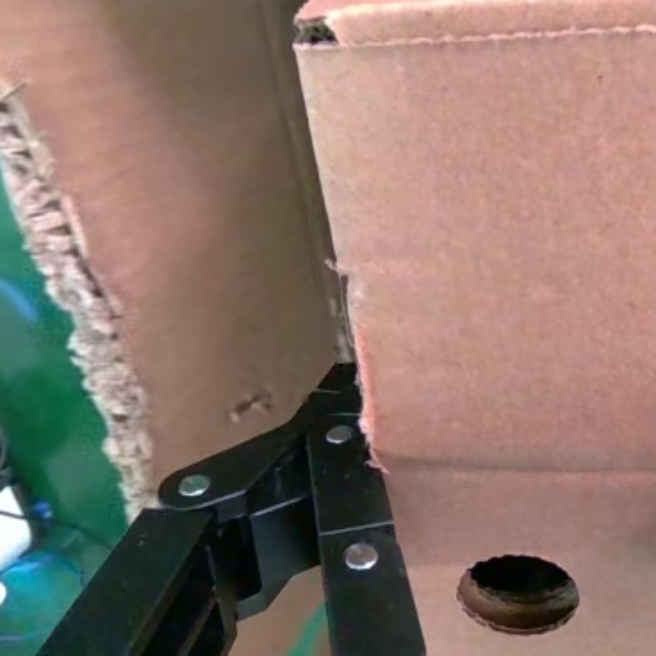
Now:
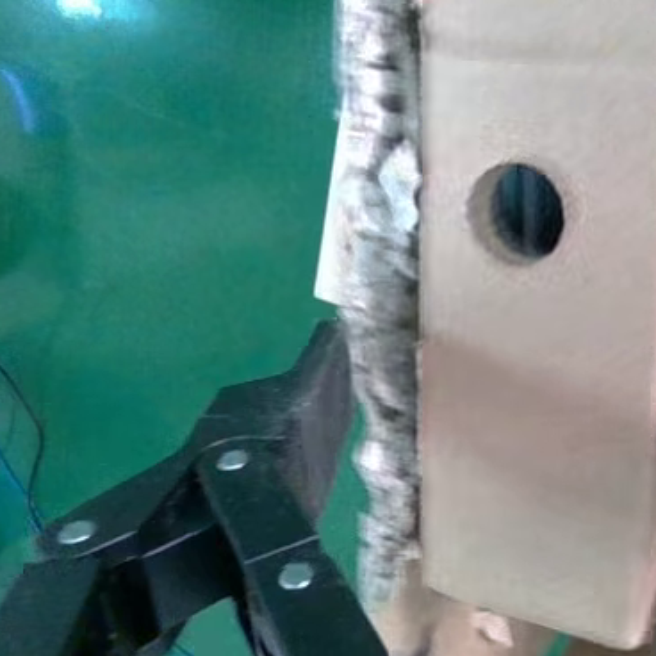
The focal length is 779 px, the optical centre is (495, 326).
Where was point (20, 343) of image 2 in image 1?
[91, 502]
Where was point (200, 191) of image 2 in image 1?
hidden
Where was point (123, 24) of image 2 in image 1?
hidden
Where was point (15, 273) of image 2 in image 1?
[63, 446]
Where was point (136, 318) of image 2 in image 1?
hidden
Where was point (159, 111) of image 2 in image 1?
hidden
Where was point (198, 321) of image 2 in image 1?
hidden
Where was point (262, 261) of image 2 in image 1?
hidden
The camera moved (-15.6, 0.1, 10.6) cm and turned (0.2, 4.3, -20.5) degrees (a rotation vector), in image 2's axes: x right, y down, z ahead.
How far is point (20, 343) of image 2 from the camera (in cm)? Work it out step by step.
Match in image 1: (91, 502)
Lens distortion: small
Corrected for the turn = (91, 502) rotated by (-0.2, -4.3, 20.5) degrees = (-25, 343)
Shift in x = -25 - 20 = -45 px
Pixels from centre = -25 - 495 = -520 px
Depth = (focal length * move right - pixels from centre * move ahead) / shift = (779 * (-15.6) - (-520) * 10.6) / (-45) = (-12152.4 - (-5512)) / (-45) = -6640.4 / (-45) = 147.6 cm
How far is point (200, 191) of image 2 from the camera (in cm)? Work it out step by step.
Match in image 1: hidden, so can't triangulate
Depth by eye: about 120.2 cm
